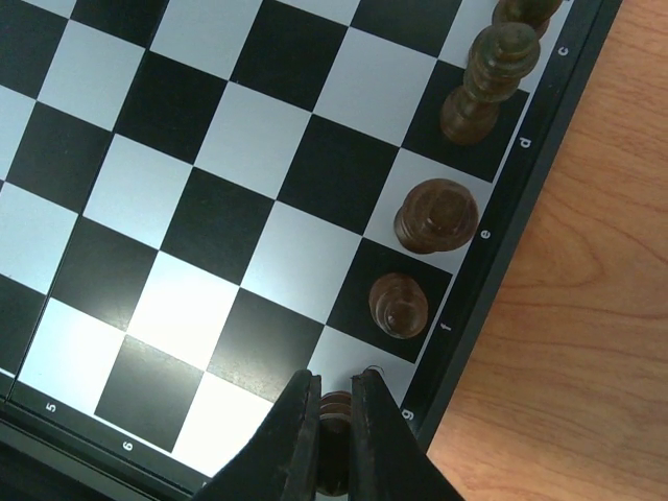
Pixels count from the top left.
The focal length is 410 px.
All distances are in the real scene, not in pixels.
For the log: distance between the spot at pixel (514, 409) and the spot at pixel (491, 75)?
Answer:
About 0.115 metres
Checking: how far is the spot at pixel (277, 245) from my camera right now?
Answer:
About 0.137 metres
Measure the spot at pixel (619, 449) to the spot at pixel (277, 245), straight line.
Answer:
About 0.139 metres
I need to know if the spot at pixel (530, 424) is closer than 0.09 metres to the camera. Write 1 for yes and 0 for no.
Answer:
0
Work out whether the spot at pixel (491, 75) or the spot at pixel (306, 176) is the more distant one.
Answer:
The spot at pixel (306, 176)
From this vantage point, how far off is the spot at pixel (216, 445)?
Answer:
About 0.139 metres
